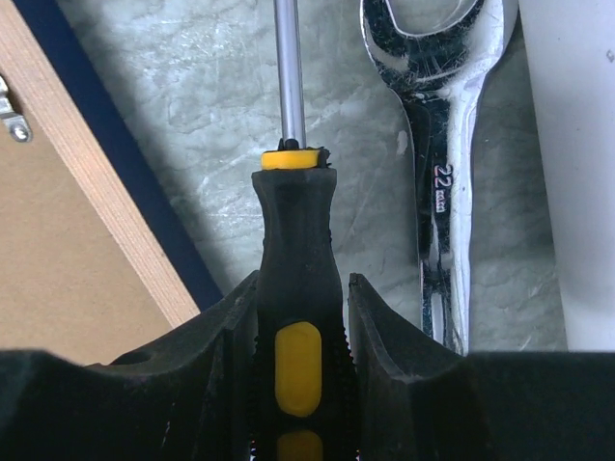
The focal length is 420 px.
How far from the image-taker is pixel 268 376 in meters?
0.107

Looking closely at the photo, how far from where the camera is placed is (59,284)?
17.5 cm

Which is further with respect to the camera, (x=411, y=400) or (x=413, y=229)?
(x=413, y=229)

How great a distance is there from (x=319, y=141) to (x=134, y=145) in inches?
2.55

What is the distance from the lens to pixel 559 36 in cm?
9.9

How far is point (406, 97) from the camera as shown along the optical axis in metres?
0.125

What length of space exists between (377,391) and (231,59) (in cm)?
11.0

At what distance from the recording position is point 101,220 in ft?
0.519

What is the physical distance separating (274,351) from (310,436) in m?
0.022

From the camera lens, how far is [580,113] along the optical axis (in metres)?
0.104

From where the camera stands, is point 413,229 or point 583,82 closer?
point 583,82

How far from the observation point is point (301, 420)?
0.101 m

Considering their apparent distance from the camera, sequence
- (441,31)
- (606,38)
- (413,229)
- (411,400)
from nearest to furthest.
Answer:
(411,400)
(606,38)
(441,31)
(413,229)

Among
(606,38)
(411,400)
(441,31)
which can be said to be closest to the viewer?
(411,400)

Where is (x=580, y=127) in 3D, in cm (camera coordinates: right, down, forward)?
(7.1, -2.7, 10.5)

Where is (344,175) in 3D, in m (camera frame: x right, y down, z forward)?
(0.013, -0.019, 0.146)

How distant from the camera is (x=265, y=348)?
0.109 m

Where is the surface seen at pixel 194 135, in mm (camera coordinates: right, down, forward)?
(-39, -33, 146)

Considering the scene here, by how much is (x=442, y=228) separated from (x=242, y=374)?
86 millimetres

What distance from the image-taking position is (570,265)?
12.9 centimetres

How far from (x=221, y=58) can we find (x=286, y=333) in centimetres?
8.7

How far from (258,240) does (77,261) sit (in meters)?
0.073

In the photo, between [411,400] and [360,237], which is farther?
[360,237]
